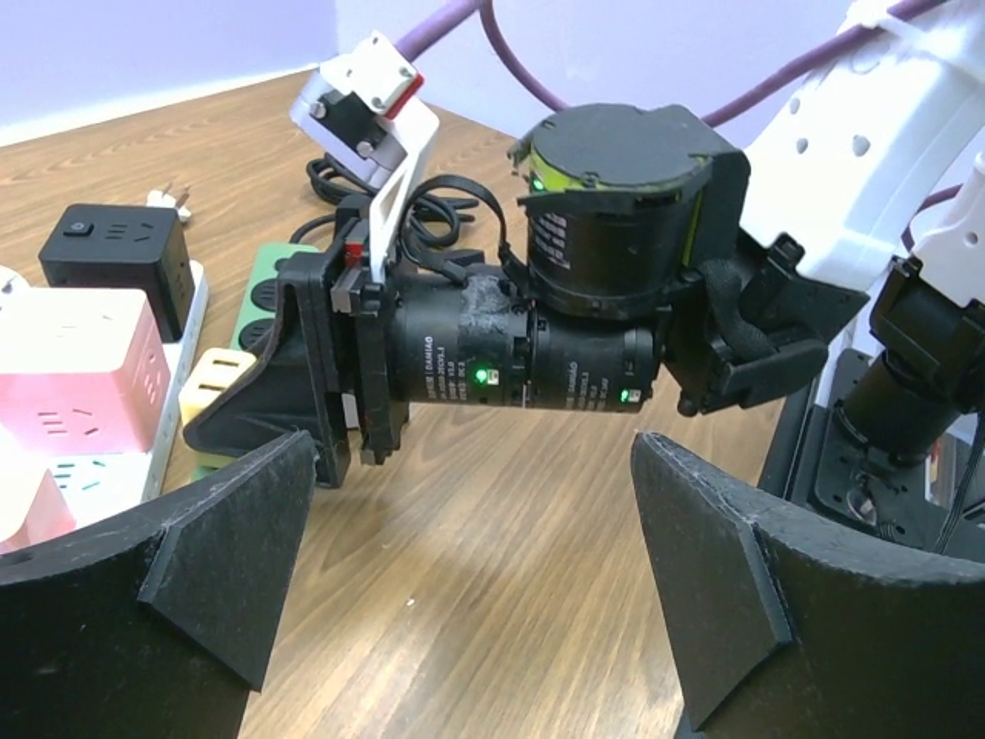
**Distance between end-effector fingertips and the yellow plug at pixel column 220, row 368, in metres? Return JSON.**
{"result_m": 0.19}

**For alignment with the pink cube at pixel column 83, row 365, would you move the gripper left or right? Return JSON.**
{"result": "left"}

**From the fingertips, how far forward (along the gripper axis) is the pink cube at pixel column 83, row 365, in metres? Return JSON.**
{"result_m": 0.09}

